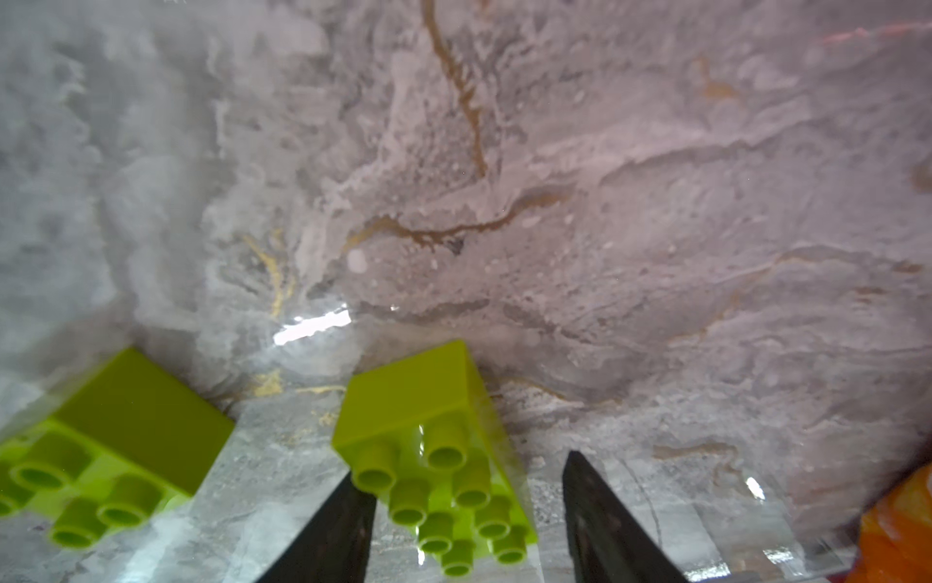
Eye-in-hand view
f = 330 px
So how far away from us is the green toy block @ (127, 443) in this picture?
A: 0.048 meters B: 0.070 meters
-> B
